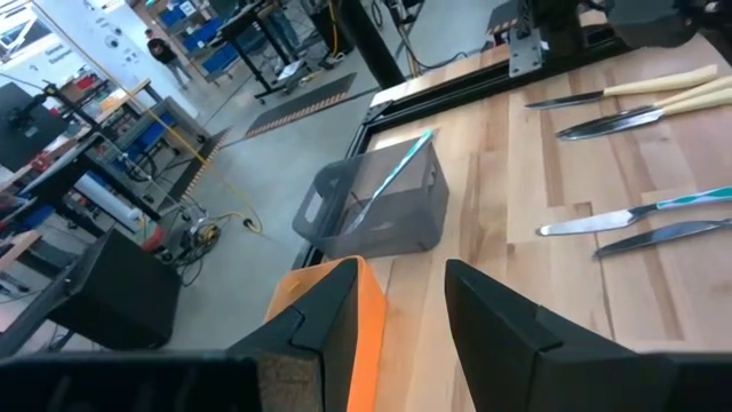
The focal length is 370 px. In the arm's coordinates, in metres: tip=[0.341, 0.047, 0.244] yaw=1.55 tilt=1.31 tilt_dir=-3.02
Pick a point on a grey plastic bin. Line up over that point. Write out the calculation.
Grey plastic bin: pixel (383, 206)
Where the gripper would land: below the image
Error right in the image ≈ -0.090 m
Error up in the image ≈ 0.309 m
Image right, in the arm's axes = (cos(yaw), sin(yaw)) = (cos(1.55), sin(1.55)) = (0.021, 1.000)
Image up, in the arm's axes = (-sin(yaw), cos(yaw)) = (-1.000, 0.021)
Move = error right × image right + error up × image up = -0.090 × (0.021, 1.000) + 0.309 × (-1.000, 0.021) = (-0.311, -0.084) m
Goal = tip + move = (0.341, 0.047) + (-0.311, -0.084) = (0.030, -0.037) m
Distance to move = √((-0.311)² + (-0.084)²) = 0.322 m
Already lined up (within 0.02 m)? 0.322 ≥ 0.02, so no
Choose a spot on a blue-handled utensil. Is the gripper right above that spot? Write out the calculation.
Blue-handled utensil: pixel (394, 172)
Where the gripper would land: below the image
Error right in the image ≈ -0.066 m
Error up in the image ≈ 0.357 m
Image right, in the arm's axes = (cos(yaw), sin(yaw)) = (cos(1.55), sin(1.55)) = (0.021, 1.000)
Image up, in the arm's axes = (-sin(yaw), cos(yaw)) = (-1.000, 0.021)
Move = error right × image right + error up × image up = -0.066 × (0.021, 1.000) + 0.357 × (-1.000, 0.021) = (-0.358, -0.059) m
Goal = tip + move = (0.341, 0.047) + (-0.358, -0.059) = (-0.017, -0.012) m
Distance to move = √((-0.358)² + (-0.059)²) = 0.363 m
Lined up (within 0.02 m)? 0.363 ≥ 0.02, so no
